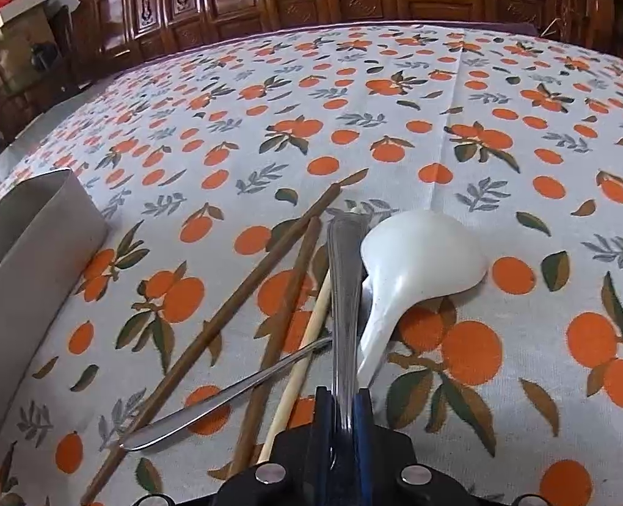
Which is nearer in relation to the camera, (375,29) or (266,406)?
(266,406)

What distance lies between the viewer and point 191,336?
0.165 m

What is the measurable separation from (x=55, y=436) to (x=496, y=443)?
19.9cm

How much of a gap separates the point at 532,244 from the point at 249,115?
0.855 ft

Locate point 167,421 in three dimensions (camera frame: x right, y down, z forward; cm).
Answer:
(-6.1, 6.7, 13.6)

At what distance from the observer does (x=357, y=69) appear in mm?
360

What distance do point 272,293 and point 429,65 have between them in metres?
0.311

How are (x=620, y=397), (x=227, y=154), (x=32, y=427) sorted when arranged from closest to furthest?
(x=620, y=397) < (x=32, y=427) < (x=227, y=154)

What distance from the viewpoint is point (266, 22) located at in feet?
3.816

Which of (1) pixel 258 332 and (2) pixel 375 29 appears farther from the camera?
(2) pixel 375 29

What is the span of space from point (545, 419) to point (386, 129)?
0.213m

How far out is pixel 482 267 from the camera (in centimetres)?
14.8

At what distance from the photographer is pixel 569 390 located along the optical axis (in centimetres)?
10.9

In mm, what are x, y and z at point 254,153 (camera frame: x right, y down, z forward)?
(-42, -74, 269)

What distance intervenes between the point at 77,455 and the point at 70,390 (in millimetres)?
38

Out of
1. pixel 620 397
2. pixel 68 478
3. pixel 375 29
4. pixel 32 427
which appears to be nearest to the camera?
pixel 620 397

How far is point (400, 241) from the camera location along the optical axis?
15.1 cm

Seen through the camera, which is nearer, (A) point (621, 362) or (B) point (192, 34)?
(A) point (621, 362)

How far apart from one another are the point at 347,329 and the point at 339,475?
0.056m

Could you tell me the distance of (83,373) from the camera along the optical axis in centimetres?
16.4

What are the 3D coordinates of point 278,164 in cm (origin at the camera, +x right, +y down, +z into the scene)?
(-2.2, -6.0, 24.9)

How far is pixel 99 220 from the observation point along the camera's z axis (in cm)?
23.6

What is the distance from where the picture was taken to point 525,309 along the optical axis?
0.450 ft
